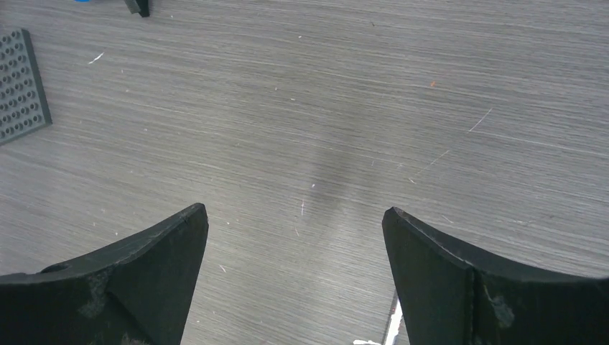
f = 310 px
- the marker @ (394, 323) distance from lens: 30 centimetres
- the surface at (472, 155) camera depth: 28 centimetres
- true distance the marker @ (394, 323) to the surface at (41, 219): 45 centimetres
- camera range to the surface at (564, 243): 27 centimetres
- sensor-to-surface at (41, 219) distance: 40 centimetres
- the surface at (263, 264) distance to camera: 33 centimetres
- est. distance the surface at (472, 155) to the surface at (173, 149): 31 centimetres
